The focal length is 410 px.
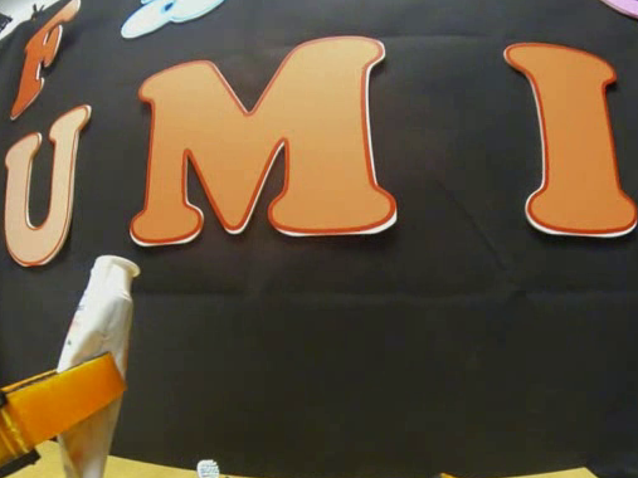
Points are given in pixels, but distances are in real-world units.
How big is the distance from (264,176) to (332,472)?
43.3 cm

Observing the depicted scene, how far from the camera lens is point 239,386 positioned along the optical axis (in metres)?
0.469

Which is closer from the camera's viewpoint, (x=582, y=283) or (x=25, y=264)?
(x=582, y=283)

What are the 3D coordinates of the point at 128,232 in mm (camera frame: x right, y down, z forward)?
(-264, -21, 519)

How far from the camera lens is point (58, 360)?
0.544 metres

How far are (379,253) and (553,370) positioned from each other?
0.260m

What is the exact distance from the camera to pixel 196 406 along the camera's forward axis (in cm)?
47.9

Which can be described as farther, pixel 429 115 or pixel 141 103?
pixel 141 103

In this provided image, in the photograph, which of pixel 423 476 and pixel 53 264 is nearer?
pixel 423 476

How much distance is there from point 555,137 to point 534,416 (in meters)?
0.379

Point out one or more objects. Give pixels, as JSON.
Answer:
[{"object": "toothpaste", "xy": [106, 307]}]

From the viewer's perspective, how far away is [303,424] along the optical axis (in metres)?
0.449

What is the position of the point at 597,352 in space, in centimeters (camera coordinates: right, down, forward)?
(33.1, 13.6, 37.4)

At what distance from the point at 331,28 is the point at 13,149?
652 millimetres

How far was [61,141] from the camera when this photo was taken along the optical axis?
574 millimetres

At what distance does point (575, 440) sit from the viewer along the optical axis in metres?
0.375

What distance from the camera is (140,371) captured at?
0.502m

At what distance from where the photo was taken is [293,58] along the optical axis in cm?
47.8
